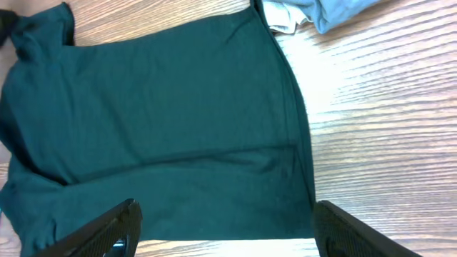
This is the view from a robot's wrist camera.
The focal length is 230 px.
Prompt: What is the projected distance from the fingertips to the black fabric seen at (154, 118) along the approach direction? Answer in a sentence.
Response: Moving straight along its axis, the tool tip reaches the level of the black fabric seen at (154, 118) after 26.6 centimeters.

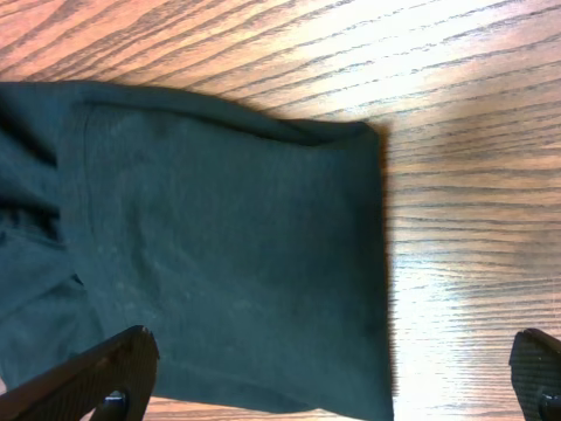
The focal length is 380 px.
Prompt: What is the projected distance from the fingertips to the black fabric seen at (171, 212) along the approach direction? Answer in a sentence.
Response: Moving straight along its axis, the tool tip reaches the level of the black fabric seen at (171, 212) after 12.7 centimeters.

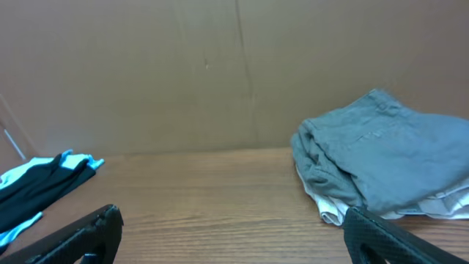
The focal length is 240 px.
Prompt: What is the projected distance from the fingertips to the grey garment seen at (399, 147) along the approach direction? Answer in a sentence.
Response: Moving straight along its axis, the tool tip reaches the level of the grey garment seen at (399, 147) after 29.1 centimeters.

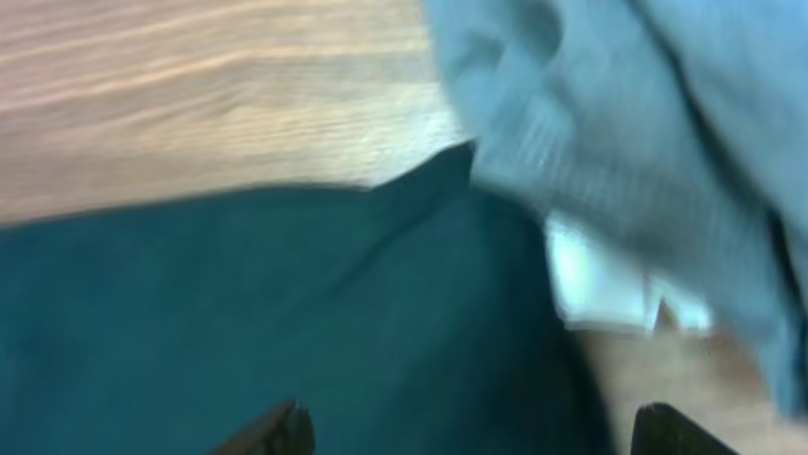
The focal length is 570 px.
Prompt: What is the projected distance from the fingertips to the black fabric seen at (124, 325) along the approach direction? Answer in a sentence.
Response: Moving straight along its axis, the tool tip reaches the level of the black fabric seen at (124, 325) after 11.7 centimeters.

